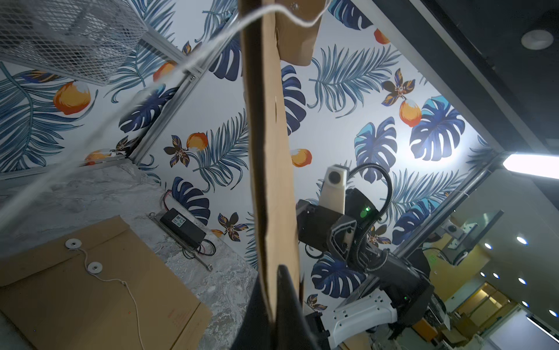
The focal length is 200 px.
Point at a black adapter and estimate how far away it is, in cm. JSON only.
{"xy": [183, 227], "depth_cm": 61.4}
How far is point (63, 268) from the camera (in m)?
0.349
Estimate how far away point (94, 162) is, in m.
0.597
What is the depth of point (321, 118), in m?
0.747
